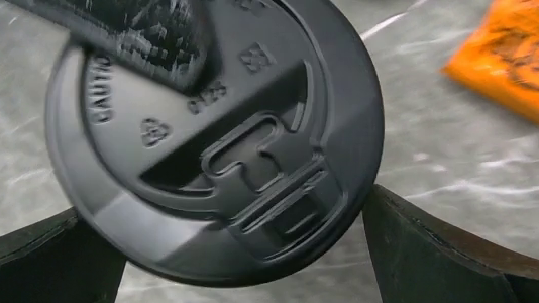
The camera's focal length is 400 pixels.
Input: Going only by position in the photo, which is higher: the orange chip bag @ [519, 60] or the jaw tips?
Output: the orange chip bag @ [519, 60]
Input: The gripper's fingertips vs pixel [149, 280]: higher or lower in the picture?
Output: higher
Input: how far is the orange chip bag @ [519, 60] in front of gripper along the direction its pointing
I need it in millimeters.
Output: 68
